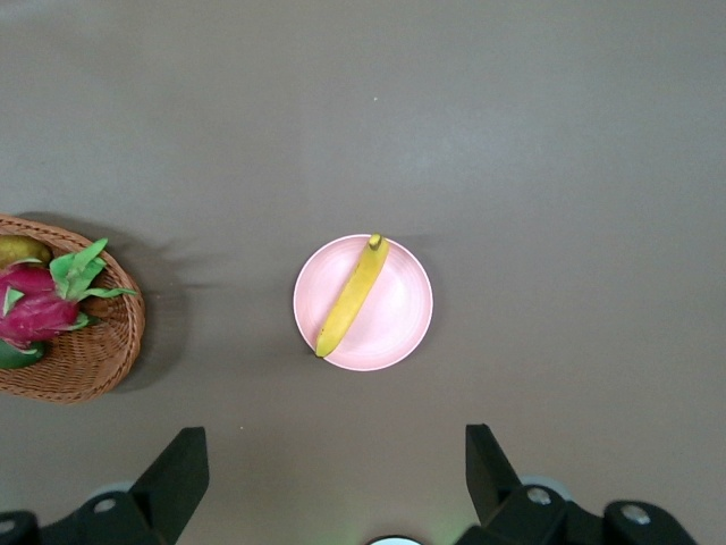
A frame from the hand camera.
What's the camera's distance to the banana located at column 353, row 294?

About 60.5 cm

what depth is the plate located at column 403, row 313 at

About 64.2 cm

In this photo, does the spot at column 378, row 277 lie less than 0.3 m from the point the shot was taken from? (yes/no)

No

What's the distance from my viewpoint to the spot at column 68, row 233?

About 57.6 cm

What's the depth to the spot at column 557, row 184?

About 61.7 cm

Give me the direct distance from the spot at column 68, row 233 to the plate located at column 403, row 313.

About 46.6 cm

